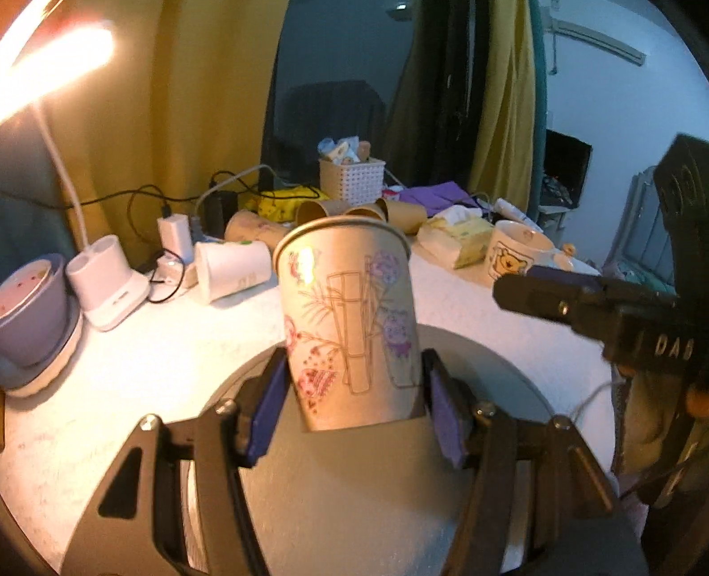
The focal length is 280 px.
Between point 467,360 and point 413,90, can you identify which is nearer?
point 467,360

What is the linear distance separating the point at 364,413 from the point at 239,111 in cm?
42.1

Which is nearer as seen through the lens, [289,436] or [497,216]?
[289,436]

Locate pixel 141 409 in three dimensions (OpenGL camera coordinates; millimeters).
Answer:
(-184, -106, -166)

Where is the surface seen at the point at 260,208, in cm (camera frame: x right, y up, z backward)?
(-16.1, 13.5, -43.5)

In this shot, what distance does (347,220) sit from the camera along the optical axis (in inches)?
4.49

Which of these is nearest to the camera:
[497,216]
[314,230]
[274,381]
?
[274,381]

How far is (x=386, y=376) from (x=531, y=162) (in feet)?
4.018

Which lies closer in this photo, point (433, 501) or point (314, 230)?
point (314, 230)

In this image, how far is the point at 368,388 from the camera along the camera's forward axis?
91 millimetres

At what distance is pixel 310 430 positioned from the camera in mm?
94

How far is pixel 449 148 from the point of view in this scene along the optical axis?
38.07 inches

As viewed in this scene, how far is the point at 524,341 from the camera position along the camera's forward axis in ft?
0.912

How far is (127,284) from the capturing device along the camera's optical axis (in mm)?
277

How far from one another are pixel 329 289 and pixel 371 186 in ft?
1.437

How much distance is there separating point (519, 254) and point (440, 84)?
3.110 ft

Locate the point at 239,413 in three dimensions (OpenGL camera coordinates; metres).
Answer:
(-0.036, -0.039, -0.074)

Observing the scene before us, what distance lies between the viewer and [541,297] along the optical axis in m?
0.104

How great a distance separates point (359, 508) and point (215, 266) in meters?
0.261

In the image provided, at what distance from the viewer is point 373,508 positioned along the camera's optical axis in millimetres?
135

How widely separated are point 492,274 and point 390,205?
19.6cm

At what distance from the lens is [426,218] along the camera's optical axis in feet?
1.493

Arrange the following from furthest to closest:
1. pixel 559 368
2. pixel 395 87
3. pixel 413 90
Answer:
pixel 413 90 → pixel 395 87 → pixel 559 368
